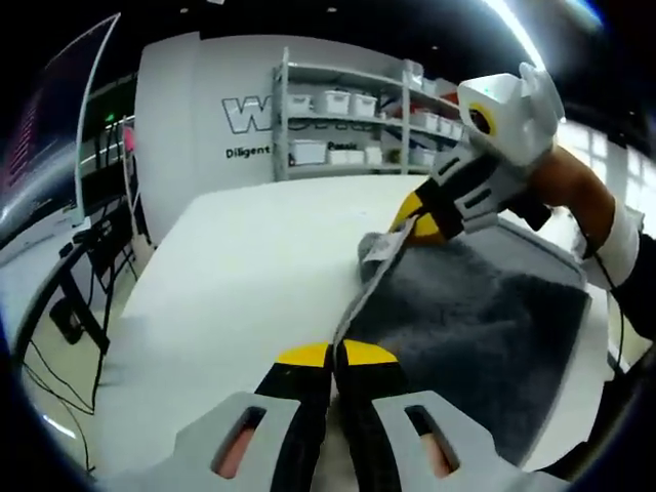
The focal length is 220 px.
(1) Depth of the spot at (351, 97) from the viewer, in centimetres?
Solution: Relative to the camera, the spot at (351, 97) sits at a depth of 194.6 centimetres.
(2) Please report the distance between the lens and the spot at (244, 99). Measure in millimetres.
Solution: The z-distance from the camera to the spot at (244, 99) is 1939 millimetres.
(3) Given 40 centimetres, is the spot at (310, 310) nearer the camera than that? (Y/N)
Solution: Y
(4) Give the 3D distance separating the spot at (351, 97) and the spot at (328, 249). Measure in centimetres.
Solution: Straight-line distance, the spot at (351, 97) to the spot at (328, 249): 227.3 centimetres.
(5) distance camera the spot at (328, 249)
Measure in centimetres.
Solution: From the viewpoint of this photo, the spot at (328, 249) is 33.7 centimetres away.
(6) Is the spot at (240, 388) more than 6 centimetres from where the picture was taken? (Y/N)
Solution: Y
